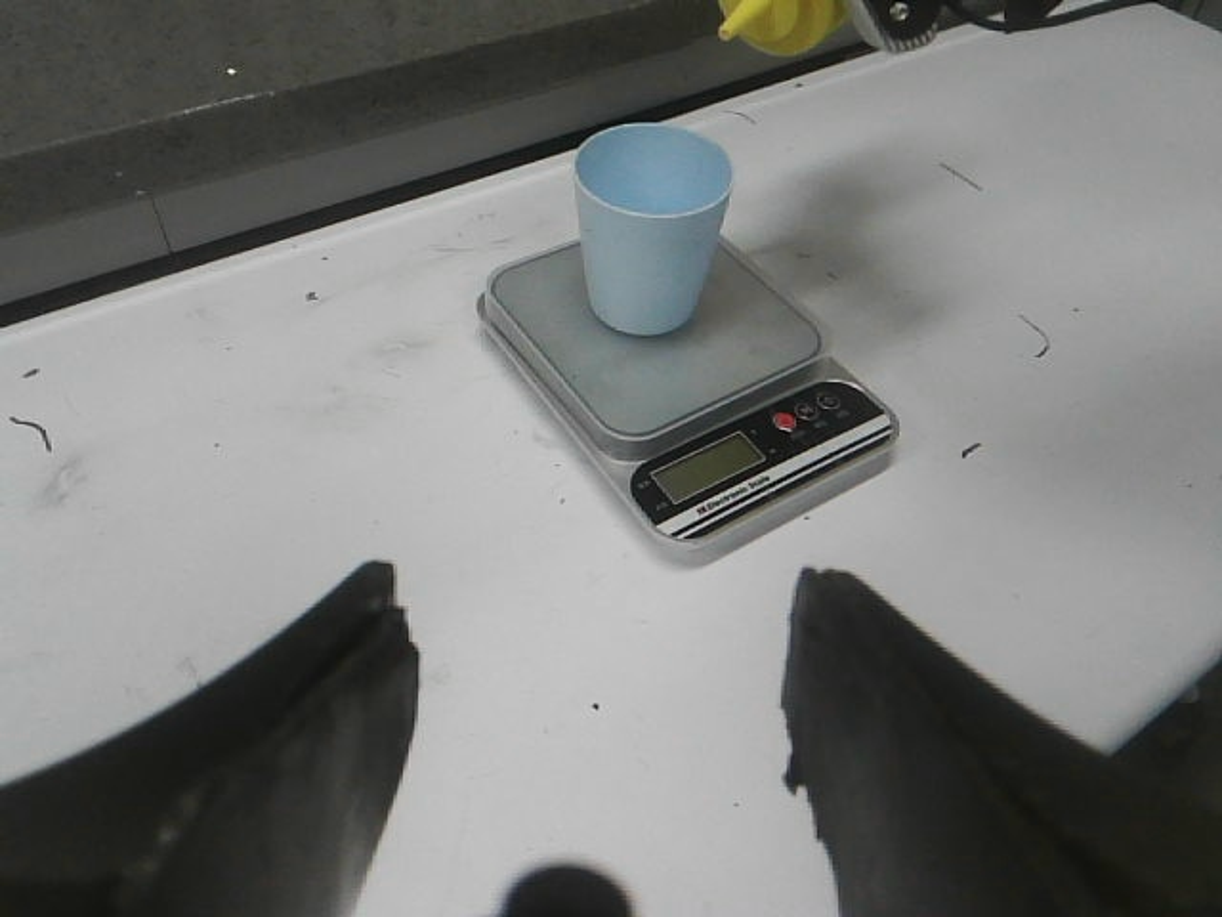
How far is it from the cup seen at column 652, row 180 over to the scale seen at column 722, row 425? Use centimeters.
About 12.5cm
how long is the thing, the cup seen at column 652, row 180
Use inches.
About 3.9in
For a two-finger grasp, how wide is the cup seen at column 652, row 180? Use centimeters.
About 6.3cm
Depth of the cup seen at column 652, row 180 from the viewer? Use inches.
About 18.2in
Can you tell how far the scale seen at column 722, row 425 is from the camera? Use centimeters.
About 45.7cm
